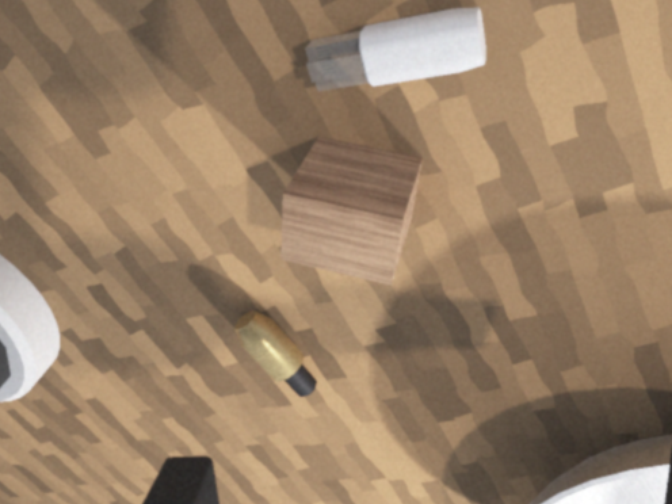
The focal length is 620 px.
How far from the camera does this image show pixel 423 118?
0.573 feet

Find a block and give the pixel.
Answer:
(350, 209)

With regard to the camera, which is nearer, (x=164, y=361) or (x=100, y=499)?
(x=164, y=361)

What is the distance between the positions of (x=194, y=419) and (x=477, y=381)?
138 millimetres

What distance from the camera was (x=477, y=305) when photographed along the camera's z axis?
0.685 feet

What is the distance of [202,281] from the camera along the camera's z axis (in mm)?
236

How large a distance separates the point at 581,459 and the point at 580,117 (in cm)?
14.7

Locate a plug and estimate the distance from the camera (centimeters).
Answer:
[400, 50], 15.3 centimeters

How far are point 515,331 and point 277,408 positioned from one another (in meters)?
0.114

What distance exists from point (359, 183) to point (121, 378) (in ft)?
0.576

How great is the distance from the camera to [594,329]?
0.202 metres

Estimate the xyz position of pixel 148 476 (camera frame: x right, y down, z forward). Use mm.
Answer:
(-100, 120, 334)

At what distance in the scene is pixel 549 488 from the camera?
0.209 m

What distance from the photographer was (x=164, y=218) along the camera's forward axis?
0.729ft

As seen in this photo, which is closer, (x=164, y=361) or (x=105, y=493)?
(x=164, y=361)

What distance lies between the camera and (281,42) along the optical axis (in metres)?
0.173

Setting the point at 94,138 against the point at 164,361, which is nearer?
the point at 94,138

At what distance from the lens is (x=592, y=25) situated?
0.489ft

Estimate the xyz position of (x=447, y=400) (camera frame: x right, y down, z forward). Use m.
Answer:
(0.044, 0.059, 0.241)
